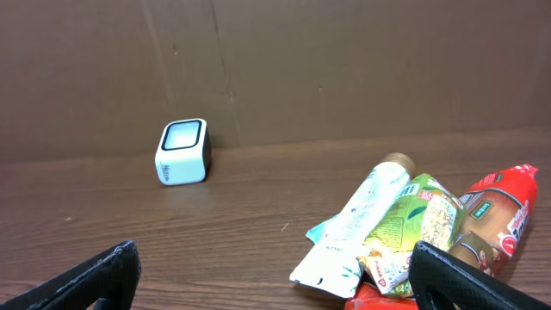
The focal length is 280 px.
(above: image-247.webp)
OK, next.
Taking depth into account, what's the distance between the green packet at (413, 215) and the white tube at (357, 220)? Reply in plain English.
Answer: Measured in 3D, the distance from the green packet at (413, 215) to the white tube at (357, 220) is 62 mm.
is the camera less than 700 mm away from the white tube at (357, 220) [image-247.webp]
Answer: Yes.
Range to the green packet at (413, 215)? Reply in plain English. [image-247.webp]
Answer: The depth at the green packet at (413, 215) is 253 mm.
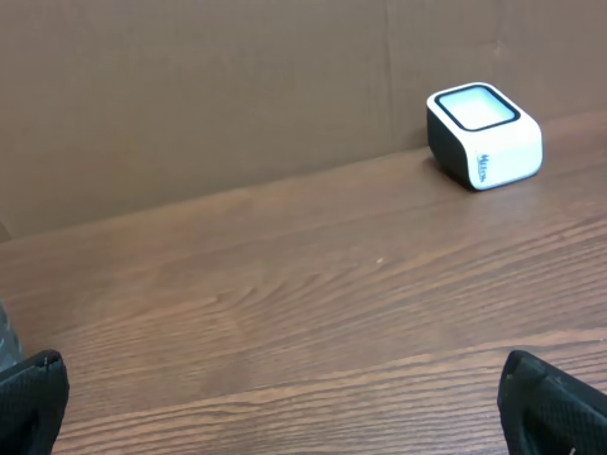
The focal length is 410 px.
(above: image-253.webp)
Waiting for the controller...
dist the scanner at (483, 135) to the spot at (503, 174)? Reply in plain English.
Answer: The distance of the scanner at (483, 135) from the spot at (503, 174) is about 51 mm.
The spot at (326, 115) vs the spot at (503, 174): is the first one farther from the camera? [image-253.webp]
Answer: Yes.
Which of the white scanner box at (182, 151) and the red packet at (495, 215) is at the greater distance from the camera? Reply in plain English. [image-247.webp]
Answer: In terms of distance to the camera, between the white scanner box at (182, 151) and the red packet at (495, 215) the larger belongs to the white scanner box.
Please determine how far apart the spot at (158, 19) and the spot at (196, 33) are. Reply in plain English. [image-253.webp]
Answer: The actual distance between the spot at (158, 19) and the spot at (196, 33) is close to 49 mm.
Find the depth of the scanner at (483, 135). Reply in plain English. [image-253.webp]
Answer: The distance between the lens and the scanner at (483, 135) is 455 mm.
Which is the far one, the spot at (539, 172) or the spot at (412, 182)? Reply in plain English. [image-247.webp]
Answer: Comparing how far the spot at (539, 172) and the spot at (412, 182) are from the camera, the farther is the spot at (539, 172).
